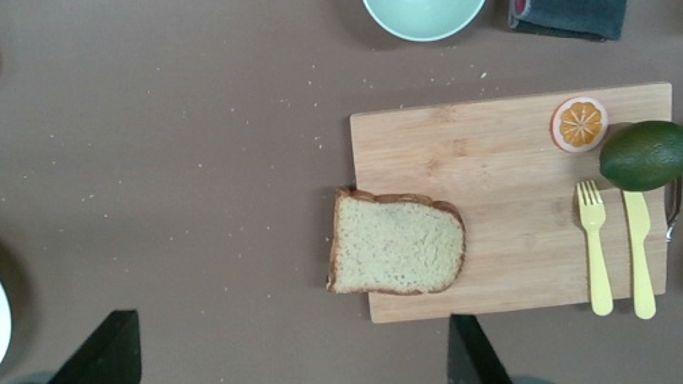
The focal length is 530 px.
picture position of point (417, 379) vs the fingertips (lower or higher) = lower
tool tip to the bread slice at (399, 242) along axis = 38.1 centimeters
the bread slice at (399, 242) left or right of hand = right
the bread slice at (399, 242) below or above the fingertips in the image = above
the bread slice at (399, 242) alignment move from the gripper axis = right: 8.4 centimeters, then down: 9.8 centimeters
